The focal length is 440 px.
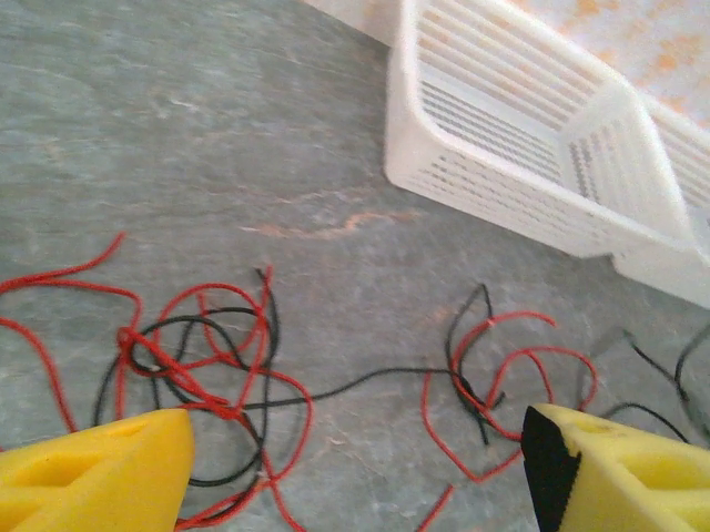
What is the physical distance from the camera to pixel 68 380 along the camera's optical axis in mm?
243

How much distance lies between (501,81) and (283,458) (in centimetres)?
50.3

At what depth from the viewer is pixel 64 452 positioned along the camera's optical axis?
0.073 m

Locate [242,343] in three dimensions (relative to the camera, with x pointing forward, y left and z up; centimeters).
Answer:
(29.7, 7.3, -5.2)

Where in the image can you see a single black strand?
[362, 378]

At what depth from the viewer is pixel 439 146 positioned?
33.9 centimetres

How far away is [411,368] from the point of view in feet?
1.147

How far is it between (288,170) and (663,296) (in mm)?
538

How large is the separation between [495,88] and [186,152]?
403 millimetres

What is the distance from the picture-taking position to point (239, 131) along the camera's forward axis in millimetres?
370

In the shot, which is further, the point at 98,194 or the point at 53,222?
the point at 98,194

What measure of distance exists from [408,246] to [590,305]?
25.1 cm

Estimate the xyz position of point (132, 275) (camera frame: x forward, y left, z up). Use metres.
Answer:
(0.282, 0.141, -0.005)

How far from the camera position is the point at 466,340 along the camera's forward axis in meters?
0.391

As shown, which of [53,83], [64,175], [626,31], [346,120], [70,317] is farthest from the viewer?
[626,31]

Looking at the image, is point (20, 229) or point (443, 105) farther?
point (443, 105)

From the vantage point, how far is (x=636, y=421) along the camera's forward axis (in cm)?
45.3

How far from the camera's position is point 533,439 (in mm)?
88
